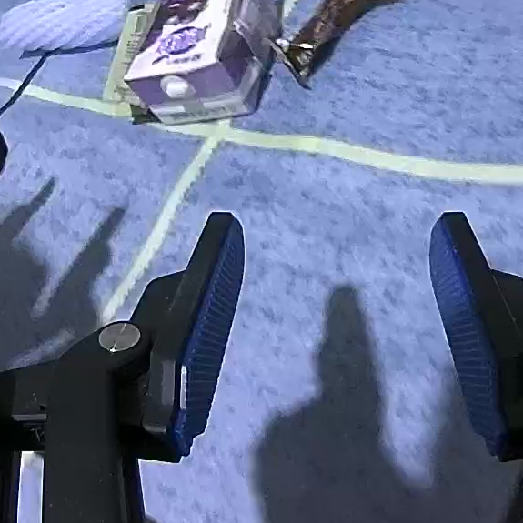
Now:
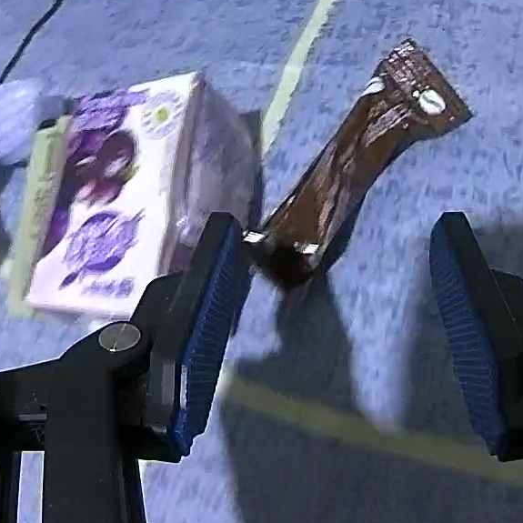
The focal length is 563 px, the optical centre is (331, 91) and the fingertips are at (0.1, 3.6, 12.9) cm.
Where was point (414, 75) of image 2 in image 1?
out of view
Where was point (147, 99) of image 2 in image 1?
out of view
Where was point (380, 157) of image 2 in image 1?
[354, 12]
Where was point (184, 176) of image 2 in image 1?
[238, 4]
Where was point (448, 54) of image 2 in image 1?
out of view
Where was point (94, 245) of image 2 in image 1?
[177, 42]
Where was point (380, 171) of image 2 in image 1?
[354, 21]
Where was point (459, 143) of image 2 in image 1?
[403, 7]
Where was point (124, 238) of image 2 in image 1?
[197, 36]
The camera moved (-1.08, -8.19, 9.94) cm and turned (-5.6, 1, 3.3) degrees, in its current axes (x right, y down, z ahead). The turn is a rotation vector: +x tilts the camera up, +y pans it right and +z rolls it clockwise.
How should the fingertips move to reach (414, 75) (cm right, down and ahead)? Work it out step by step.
Match in image 1: out of view, so can't triangulate
Depth by eye ≈ 15.8 cm
Right of the camera = (x − centre x) × depth / focal length = (414 − 331) × 15.8 / 563 = 2.3 cm
Down from the camera = (y − centre y) × depth / focal length = (75 − 91) × 15.8 / 563 = -0.4 cm
Offset = (right, down, depth) − fingertips = (2.3, -0.4, 15.8) − (0.1, 3.6, 12.9) = (2.2, -4.0, 2.9) cm
Between the fingers? no
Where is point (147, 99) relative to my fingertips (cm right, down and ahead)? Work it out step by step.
Match in image 1: out of view, so can't triangulate
Depth by eye ≈ 15.8 cm
Right of the camera ≈ -5.4 cm
Down from the camera ≈ 0.2 cm
Offset = (right, down, depth) − fingertips = (-5.4, 0.2, 15.8) − (0.1, 3.6, 12.9) = (-5.5, -3.4, 2.9) cm
Between the fingers? no
